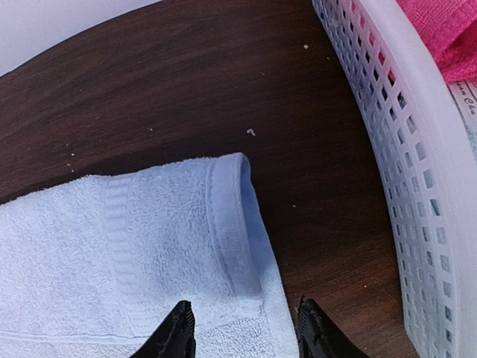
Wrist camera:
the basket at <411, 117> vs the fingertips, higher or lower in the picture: higher
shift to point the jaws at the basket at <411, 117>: right 6.1cm and up 7.6cm
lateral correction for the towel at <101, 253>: left 8.7cm
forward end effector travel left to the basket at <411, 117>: 1.7cm
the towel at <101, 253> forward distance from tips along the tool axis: 4.1cm
